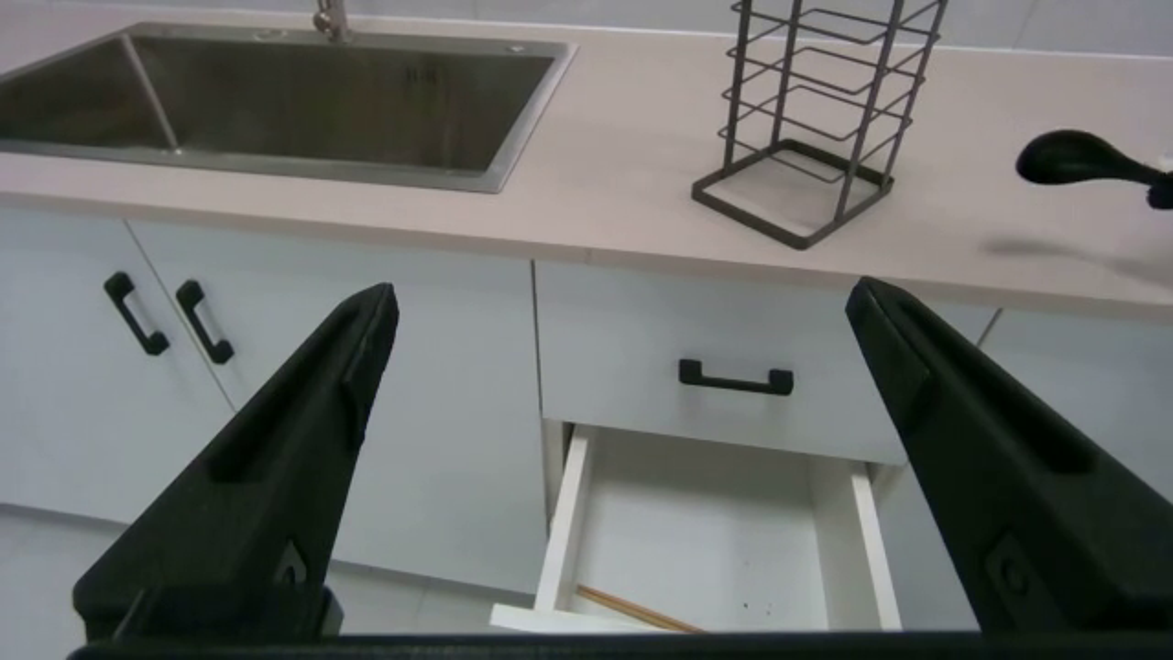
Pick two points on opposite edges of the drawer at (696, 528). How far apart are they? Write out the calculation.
Actual span ≈ 32.2 cm
Edges: (552, 528), (877, 528)
Span in pixels = 877 − 552 = 325 px
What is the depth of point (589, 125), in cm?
64.4
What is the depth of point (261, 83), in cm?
90.4
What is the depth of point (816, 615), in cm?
66.4
